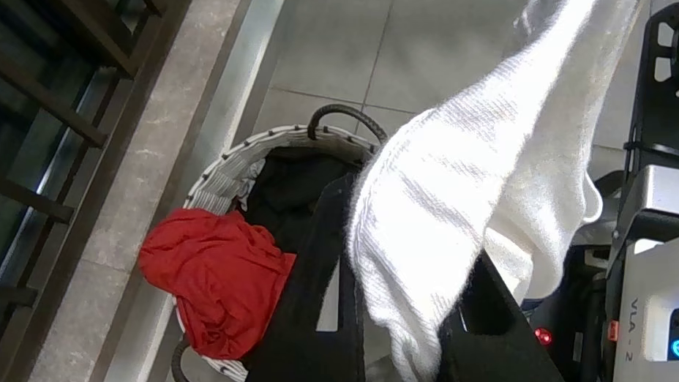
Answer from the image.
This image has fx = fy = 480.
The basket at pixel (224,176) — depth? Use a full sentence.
In this image, the depth of the basket at pixel (224,176) is roughly 0.75 meters.
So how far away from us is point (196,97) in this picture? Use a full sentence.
Relative to the camera, point (196,97) sits at a depth of 0.84 meters.
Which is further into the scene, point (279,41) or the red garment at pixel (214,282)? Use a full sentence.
Between point (279,41) and the red garment at pixel (214,282), the greater distance from the camera belongs to point (279,41).
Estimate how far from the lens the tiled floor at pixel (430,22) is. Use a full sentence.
The distance between the lens and the tiled floor at pixel (430,22) is 1.15 meters.
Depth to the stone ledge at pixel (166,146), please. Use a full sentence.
The distance between the lens and the stone ledge at pixel (166,146) is 0.82 meters.
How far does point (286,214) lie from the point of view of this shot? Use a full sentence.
The depth of point (286,214) is 0.71 meters.
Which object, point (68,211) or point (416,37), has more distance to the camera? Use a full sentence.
From the camera's viewpoint, the farther of point (68,211) and point (416,37) is point (416,37).
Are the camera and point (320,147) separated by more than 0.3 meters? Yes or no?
yes
